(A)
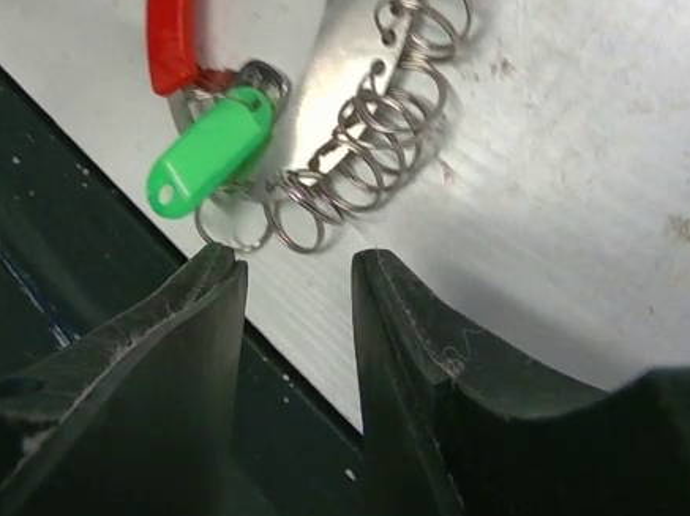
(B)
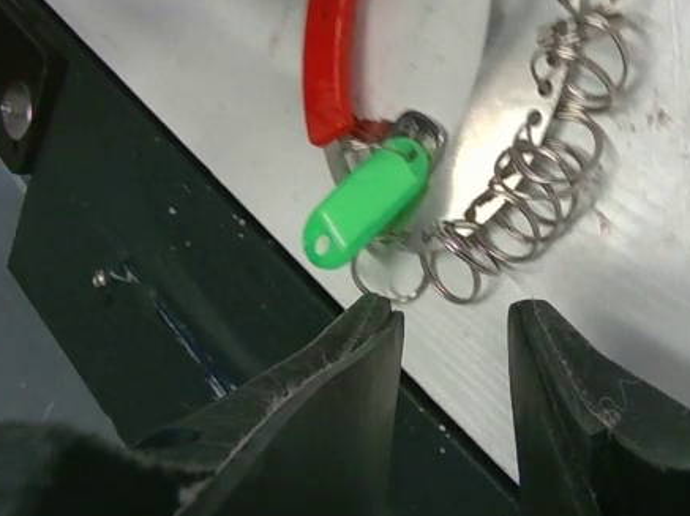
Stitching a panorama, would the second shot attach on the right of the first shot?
no
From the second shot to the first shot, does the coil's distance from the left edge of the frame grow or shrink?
shrink
